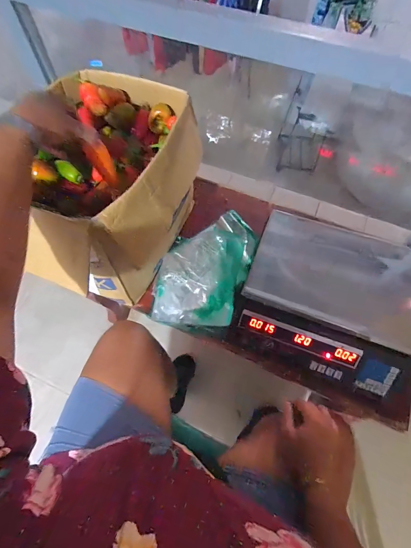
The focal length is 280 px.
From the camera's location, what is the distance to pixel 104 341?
0.566 m

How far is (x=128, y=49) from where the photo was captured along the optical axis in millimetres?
1144

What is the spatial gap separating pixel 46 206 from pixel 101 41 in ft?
2.845

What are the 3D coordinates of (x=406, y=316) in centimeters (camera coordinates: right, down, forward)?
(38.1, 8.1, 53.9)

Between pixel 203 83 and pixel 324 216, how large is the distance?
3.219 feet

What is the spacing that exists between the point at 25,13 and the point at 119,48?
18.13 inches

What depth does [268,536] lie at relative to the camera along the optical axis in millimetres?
228

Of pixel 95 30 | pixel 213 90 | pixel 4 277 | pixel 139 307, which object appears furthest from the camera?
pixel 213 90

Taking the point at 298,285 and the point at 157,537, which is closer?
the point at 157,537

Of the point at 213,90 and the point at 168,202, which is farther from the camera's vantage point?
the point at 213,90

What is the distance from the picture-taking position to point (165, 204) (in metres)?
0.510

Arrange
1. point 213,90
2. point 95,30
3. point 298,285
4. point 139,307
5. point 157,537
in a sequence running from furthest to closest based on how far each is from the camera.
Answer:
point 213,90 → point 95,30 → point 139,307 → point 298,285 → point 157,537

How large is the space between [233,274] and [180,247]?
15.7 cm

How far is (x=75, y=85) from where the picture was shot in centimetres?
61.7

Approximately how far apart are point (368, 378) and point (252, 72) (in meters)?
1.770

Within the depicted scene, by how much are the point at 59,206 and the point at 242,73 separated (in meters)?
1.518

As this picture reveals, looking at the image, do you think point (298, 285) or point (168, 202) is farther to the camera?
point (298, 285)

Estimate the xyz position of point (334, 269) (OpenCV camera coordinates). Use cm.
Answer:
(27.7, -0.9, 60.8)

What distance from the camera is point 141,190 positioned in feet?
1.469

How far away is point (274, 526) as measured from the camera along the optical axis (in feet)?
0.802

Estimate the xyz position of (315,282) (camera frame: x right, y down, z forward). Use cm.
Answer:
(23.0, 1.7, 59.5)

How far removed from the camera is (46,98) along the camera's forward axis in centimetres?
34.8

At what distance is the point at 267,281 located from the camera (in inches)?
23.23
